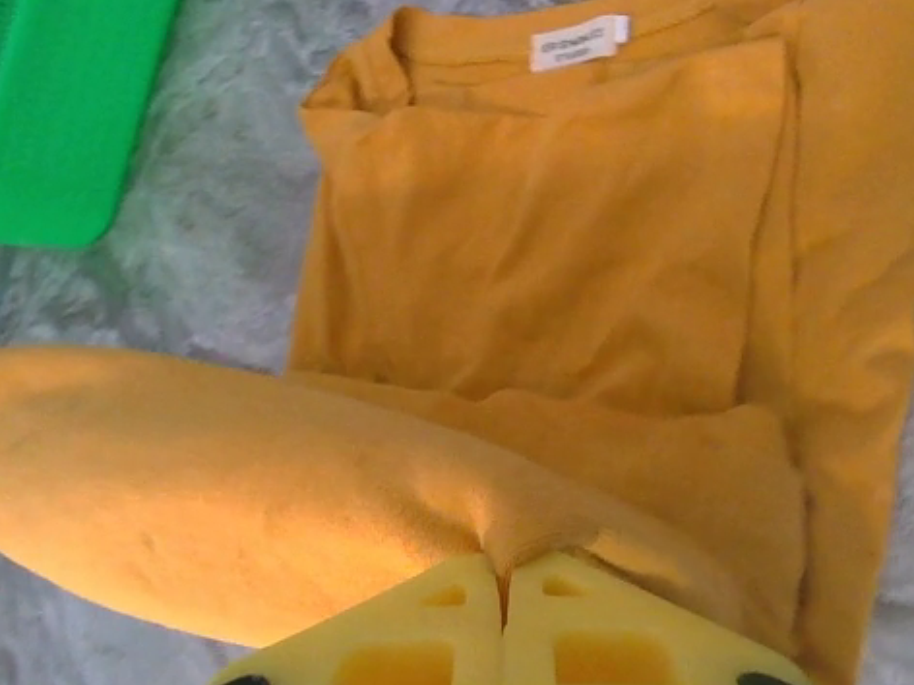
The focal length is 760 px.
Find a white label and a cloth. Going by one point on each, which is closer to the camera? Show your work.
White label: at (593, 39), depth ~ 29.2 cm
Cloth: at (605, 326), depth ~ 25.2 cm
Comparison: 25.2 < 29.2
Closer to the camera: cloth
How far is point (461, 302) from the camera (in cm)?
29.1
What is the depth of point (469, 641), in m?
0.070
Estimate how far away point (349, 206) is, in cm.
32.9
